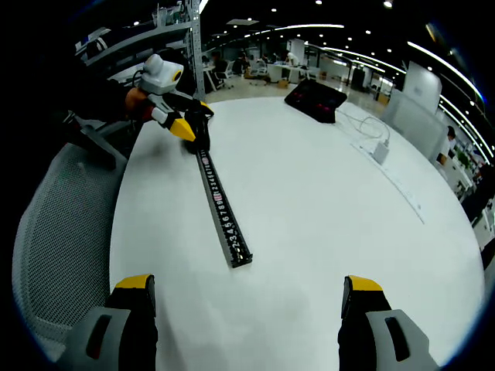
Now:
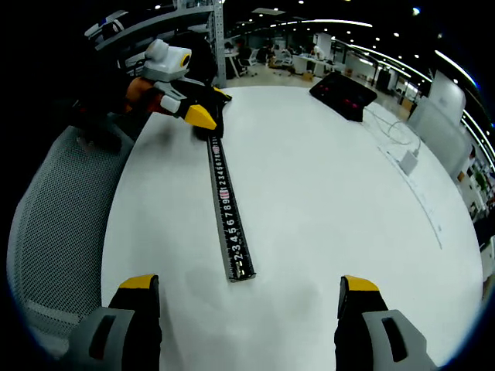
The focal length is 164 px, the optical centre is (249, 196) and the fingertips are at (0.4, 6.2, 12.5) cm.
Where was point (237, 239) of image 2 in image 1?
[233, 231]
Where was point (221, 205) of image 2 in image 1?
[216, 205]
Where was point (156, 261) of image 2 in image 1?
[159, 264]
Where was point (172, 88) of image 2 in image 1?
[163, 101]
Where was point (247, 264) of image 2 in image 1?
[244, 249]
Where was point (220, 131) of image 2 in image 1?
[206, 144]
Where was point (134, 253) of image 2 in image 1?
[140, 256]
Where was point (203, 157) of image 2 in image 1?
[194, 167]
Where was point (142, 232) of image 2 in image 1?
[146, 235]
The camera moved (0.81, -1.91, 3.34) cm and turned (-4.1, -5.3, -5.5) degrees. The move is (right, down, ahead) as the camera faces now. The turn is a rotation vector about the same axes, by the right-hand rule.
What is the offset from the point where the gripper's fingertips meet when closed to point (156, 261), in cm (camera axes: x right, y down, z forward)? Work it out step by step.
Same point in image 1: (159, 264)
Lens distortion: too large to triangulate
Depth by eye ≈ 15.5 cm
Right of the camera ≈ -10.6 cm
Down from the camera ≈ 7.4 cm
Offset = (right, down, depth) − fingertips = (-10.6, 7.4, 15.5) − (0.4, 6.2, 12.5) = (-11.0, 1.2, 3.0) cm
Between the fingers? no
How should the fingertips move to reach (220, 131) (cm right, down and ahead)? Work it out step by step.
Same point in image 1: (206, 144)
Lens distortion: small
Corrected for the turn = (206, 144) rotated by (4.1, 5.3, 5.5) degrees = (227, 129)
Shift in x = 227 − 220 = 7 px, too small to triangulate
Depth by eye ≈ 28.1 cm
Right of the camera ≈ -5.4 cm
Down from the camera ≈ -11.9 cm
Offset = (right, down, depth) − fingertips = (-5.4, -11.9, 28.1) − (0.4, 6.2, 12.5) = (-5.8, -18.1, 15.6) cm
Between the fingers? no
